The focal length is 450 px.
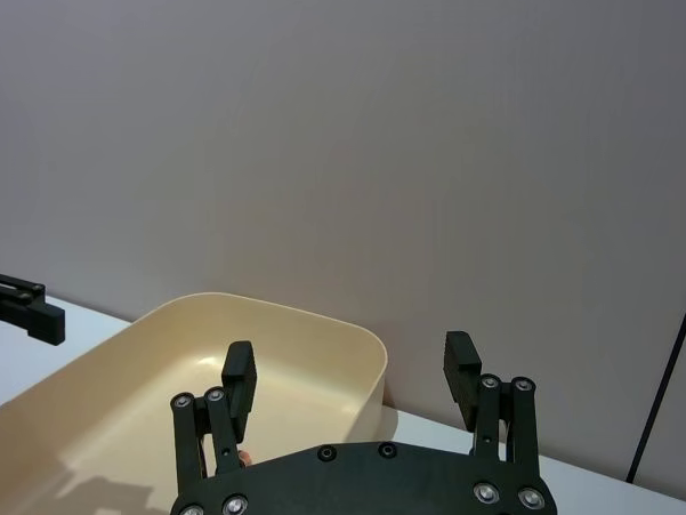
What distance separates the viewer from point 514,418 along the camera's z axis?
0.141 meters

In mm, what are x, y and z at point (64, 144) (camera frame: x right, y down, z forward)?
(-312, -127, 496)

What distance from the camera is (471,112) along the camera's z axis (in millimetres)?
296

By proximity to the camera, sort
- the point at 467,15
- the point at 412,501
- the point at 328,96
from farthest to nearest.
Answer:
the point at 328,96 > the point at 467,15 > the point at 412,501

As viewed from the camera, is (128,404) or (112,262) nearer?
(128,404)

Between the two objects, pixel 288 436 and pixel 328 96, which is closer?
pixel 328 96

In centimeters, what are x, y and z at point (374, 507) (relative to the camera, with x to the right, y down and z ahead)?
(0.7, 5.7, 10.2)

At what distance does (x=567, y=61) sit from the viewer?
261 mm

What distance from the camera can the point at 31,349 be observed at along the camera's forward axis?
0.535m

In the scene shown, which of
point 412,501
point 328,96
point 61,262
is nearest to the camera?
point 412,501

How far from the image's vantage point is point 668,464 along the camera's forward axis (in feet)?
1.100

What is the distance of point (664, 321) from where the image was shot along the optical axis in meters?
0.295

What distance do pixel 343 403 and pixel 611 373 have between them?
0.749ft

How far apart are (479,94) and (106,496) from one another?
0.410m

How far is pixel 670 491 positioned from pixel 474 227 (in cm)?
25.2

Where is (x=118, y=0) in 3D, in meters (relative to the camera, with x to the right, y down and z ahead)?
(-0.195, -0.223, 0.384)

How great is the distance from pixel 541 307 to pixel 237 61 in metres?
0.302

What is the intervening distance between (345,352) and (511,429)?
0.962 feet

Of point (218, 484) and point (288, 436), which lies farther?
point (288, 436)

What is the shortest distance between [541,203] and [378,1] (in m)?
0.172

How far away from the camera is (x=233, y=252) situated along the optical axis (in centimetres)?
45.1

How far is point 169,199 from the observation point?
0.459 m

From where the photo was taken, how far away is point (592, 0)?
24.6 centimetres
